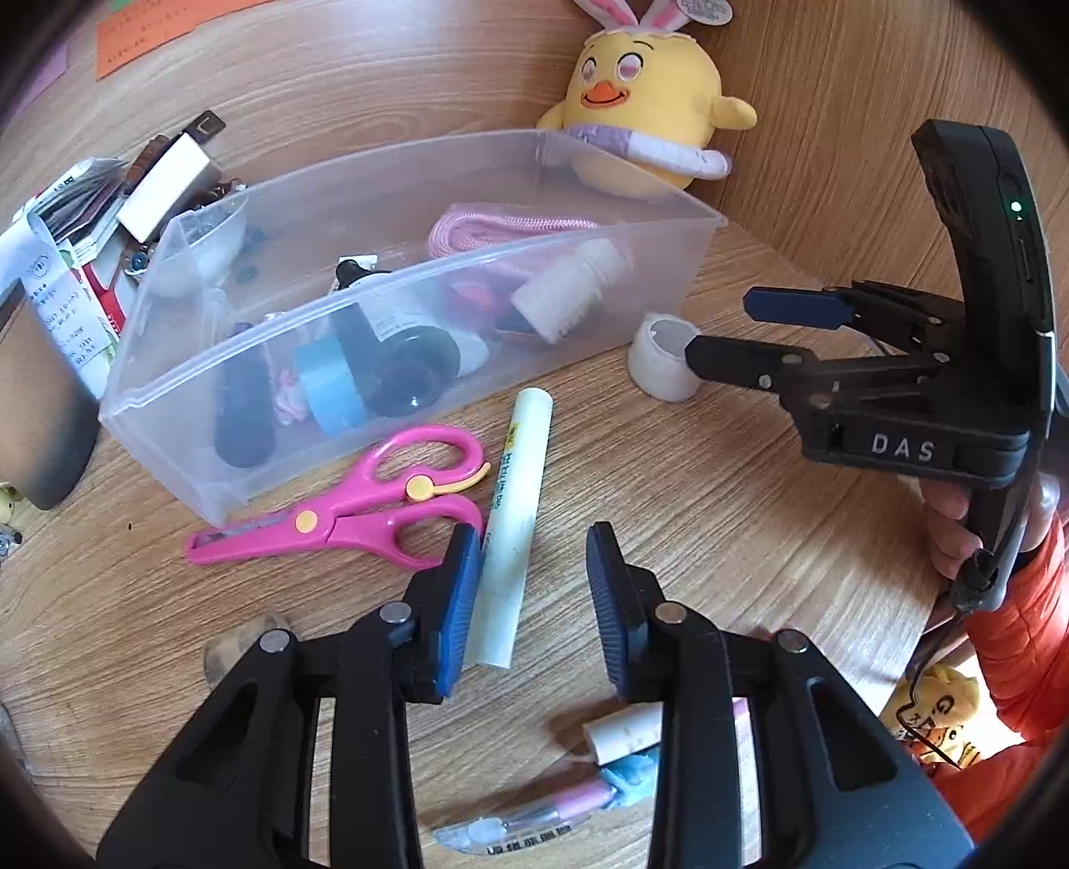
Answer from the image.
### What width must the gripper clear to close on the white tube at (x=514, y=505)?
Looks like 1.6 cm.

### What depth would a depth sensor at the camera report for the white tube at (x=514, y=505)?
About 13.7 cm.

